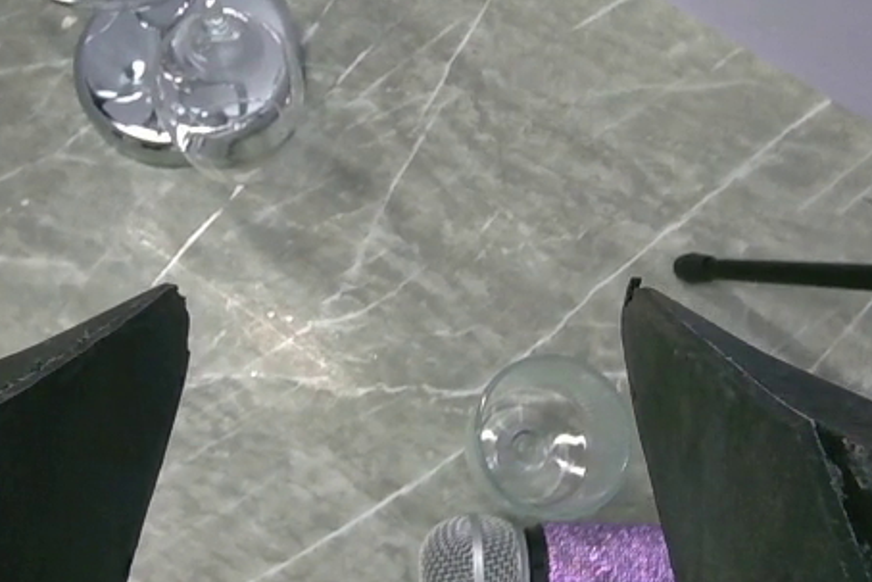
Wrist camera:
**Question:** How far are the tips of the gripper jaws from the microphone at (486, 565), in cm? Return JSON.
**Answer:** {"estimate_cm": 25.6}

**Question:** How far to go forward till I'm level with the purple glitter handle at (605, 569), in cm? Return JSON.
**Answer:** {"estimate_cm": 1.9}

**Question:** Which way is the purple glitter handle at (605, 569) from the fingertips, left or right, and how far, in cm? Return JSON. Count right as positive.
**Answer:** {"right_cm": 9.0}

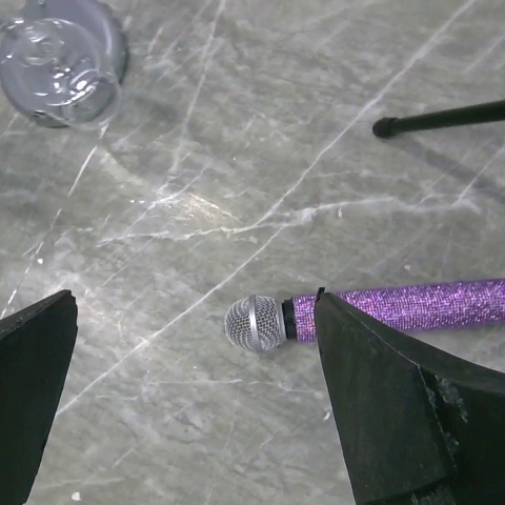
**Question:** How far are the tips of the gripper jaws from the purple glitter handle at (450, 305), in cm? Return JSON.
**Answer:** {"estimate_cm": 26.9}

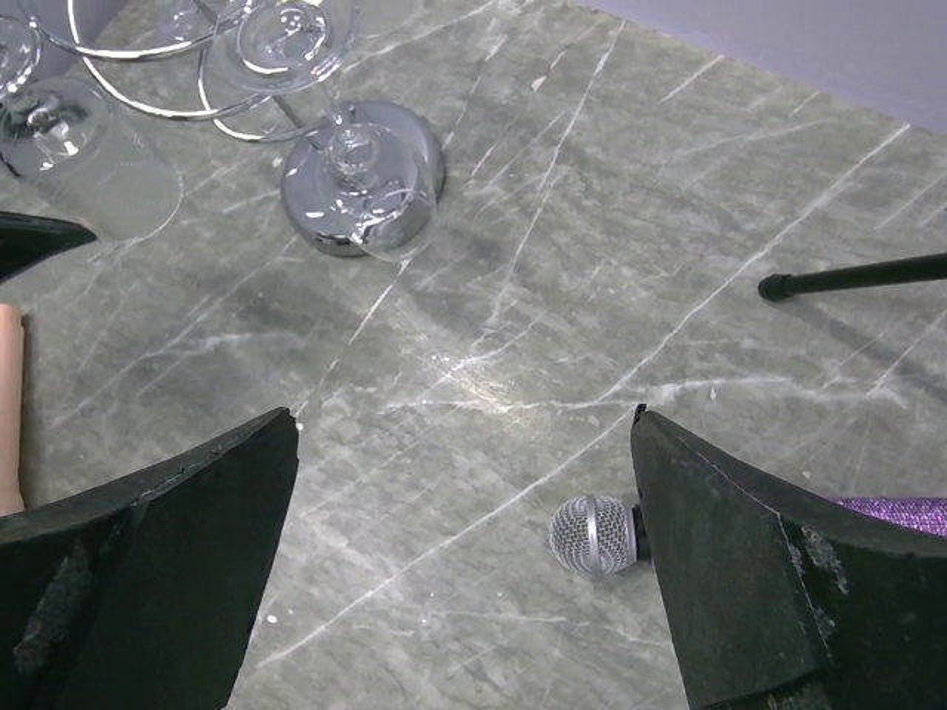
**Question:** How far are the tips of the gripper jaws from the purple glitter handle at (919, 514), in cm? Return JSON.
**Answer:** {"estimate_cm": 32.1}

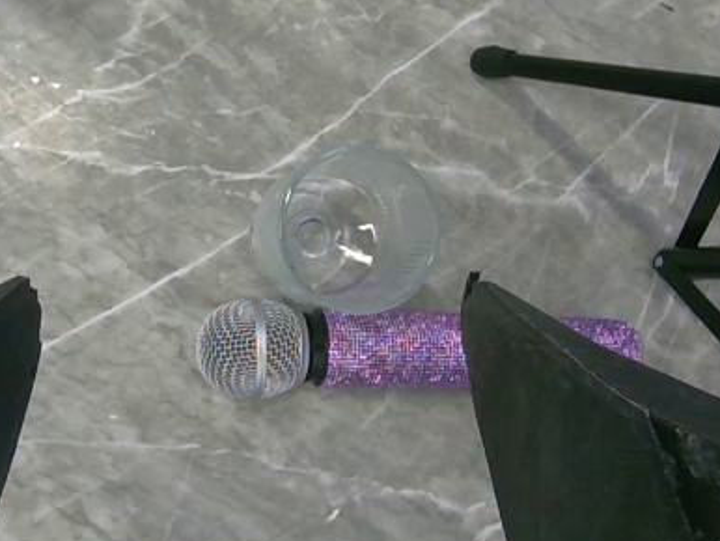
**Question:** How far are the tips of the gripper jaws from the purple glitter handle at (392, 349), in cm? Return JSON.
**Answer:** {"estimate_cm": 23.3}

